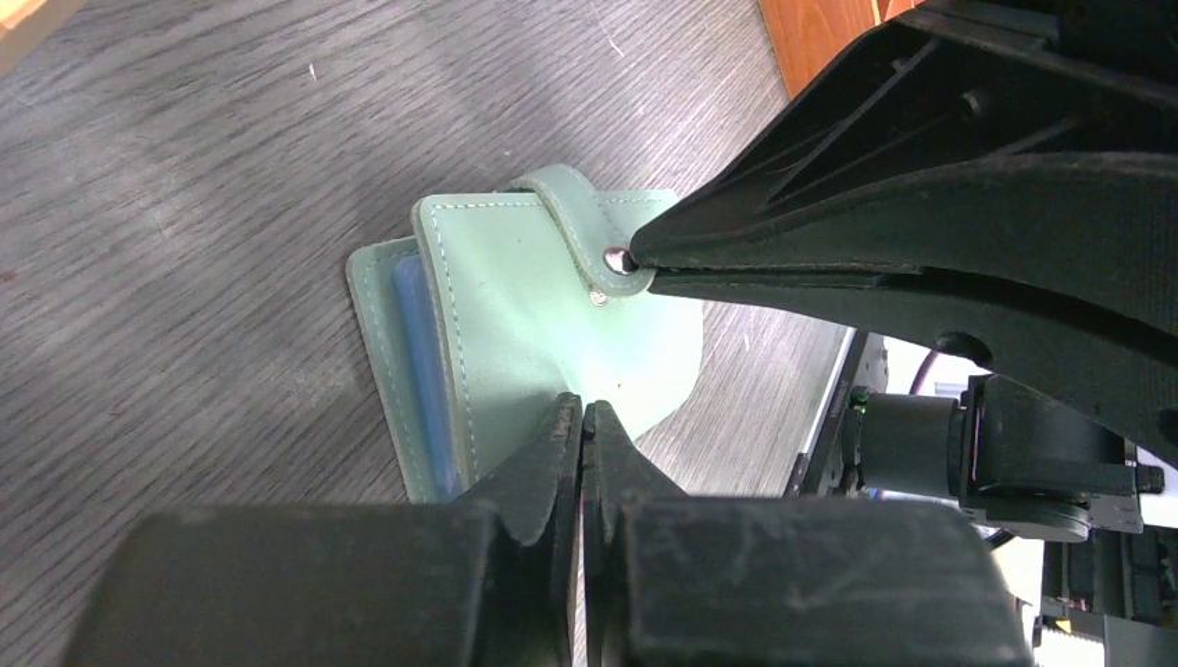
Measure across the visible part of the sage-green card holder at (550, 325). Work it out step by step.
Physical span ≈ 6.9 cm
Opposite edges: (372, 366), (645, 289)
Span in the image = √((645 - 372)² + (366 - 289)²) = 284 px
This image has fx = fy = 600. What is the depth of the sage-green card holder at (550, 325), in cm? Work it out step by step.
Distance = focal length × physical span / span in the image = 600 × 6.9 / 284 = 14.6 cm
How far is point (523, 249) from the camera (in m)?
0.14
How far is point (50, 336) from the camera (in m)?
0.09
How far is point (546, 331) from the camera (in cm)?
14.1
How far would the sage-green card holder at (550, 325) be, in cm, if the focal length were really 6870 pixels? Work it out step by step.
Distance = focal length × physical span / span in the image = 6870 × 6.9 / 284 = 166.9 cm
